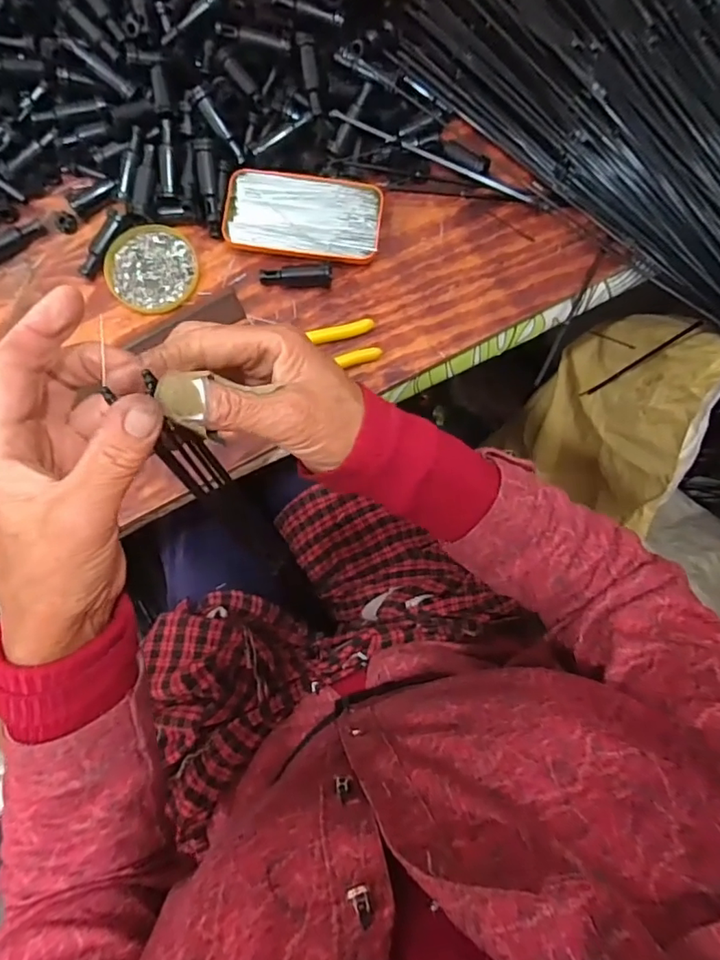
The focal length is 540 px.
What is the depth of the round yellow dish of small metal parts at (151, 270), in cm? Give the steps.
Opposite edges: (103, 269), (199, 269)
True size ≈ 9.1 cm
Apparent size = 199 − 103 = 96 px
Depth = focal length × true size / apparent size = 540 × 9.1 / 96 = 51.2 cm
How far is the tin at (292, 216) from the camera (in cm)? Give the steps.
Opposite edges: (224, 205), (381, 224)
True size ≈ 14.8 cm
Apparent size = √((381 − 224)² + (224 − 205)²) = 158 px
Depth = focal length × true size / apparent size = 540 × 14.8 / 158 = 50.6 cm
